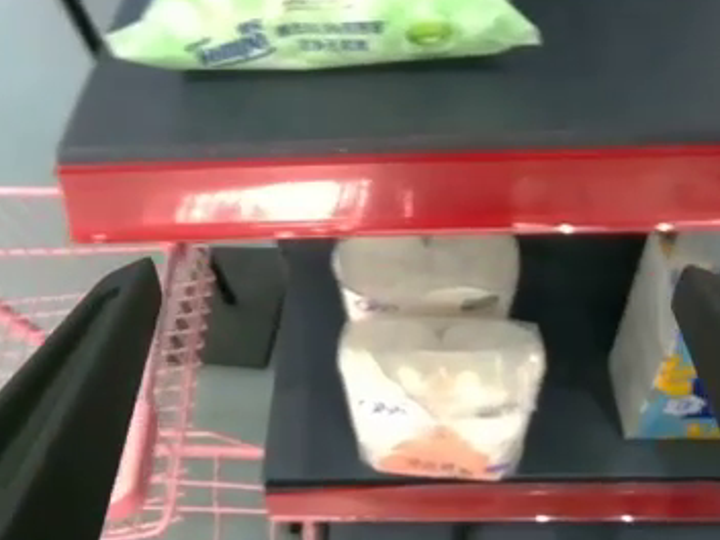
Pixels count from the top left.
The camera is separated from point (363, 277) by 62.1 cm.
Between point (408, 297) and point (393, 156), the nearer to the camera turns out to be point (393, 156).
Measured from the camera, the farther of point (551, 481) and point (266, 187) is point (551, 481).
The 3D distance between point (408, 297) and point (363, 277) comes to 4.6 cm.
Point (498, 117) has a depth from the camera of 32.3 cm.
